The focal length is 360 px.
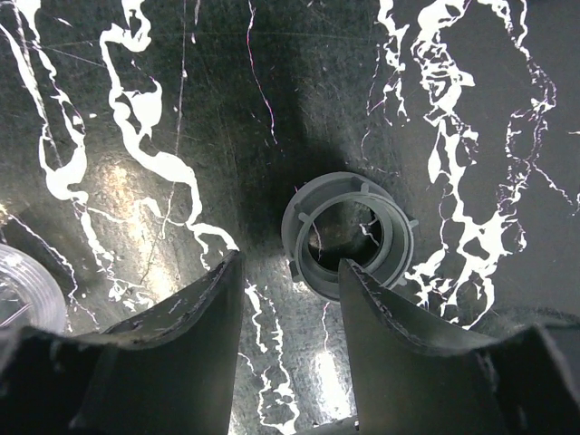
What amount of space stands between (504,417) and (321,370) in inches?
7.00

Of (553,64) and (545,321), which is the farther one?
(545,321)

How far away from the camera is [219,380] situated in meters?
0.111

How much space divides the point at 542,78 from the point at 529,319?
0.137m

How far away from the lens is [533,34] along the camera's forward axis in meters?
0.165

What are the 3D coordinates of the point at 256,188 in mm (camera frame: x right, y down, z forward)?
(-18, -16, 170)

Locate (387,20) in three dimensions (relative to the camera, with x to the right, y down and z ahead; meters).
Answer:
(0.042, -0.089, 0.156)

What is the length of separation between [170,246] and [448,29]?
0.165m

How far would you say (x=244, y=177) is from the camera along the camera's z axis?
0.168m

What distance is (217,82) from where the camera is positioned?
155 millimetres

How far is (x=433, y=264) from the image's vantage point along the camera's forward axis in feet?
0.635

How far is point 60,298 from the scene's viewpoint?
0.566ft

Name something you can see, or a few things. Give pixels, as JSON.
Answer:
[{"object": "grey plastic ring fitting", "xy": [348, 181]}]

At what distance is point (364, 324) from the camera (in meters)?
0.098

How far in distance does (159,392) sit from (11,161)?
0.148 metres

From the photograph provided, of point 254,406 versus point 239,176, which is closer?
point 239,176

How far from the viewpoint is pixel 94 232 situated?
16.7cm

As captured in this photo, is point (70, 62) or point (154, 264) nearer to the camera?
point (70, 62)
